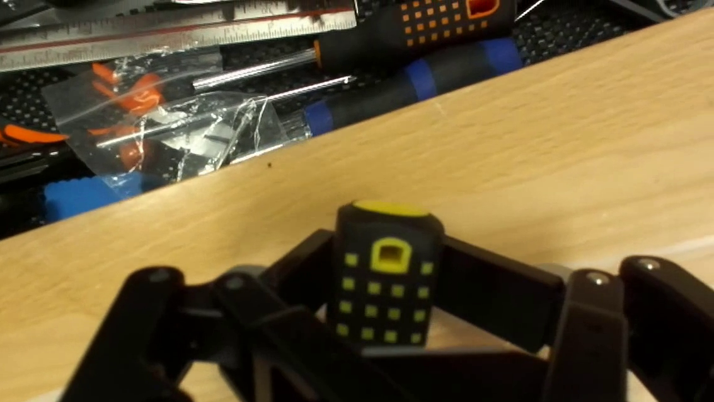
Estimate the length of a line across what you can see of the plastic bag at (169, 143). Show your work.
Actual span ≈ 12.2 cm
Edge pixels: (89, 168), (274, 111)
Apparent span = √((274 - 89)² + (168 - 111)²) = 194 px
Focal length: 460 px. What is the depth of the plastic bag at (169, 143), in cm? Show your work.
Depth = focal length × actual span / apparent span = 460 × 12.2 / 194 = 28.9 cm
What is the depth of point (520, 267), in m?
0.126
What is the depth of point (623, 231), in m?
0.160
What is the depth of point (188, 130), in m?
0.295
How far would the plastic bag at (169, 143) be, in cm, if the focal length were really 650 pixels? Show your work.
Depth = focal length × actual span / apparent span = 650 × 12.2 / 194 = 40.9 cm
